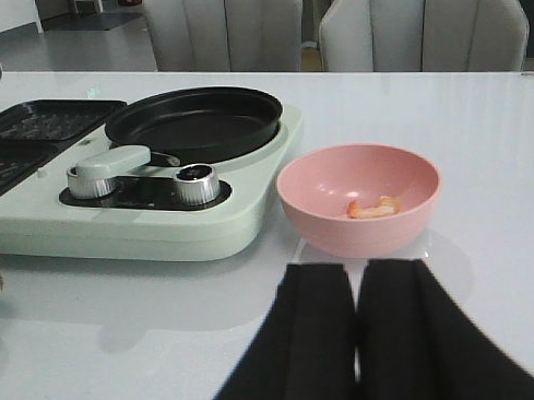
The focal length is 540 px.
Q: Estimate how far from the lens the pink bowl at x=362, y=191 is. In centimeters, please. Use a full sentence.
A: From the viewpoint of this photo, the pink bowl at x=362, y=191 is 48.3 centimeters away.
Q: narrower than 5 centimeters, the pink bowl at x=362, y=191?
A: nope
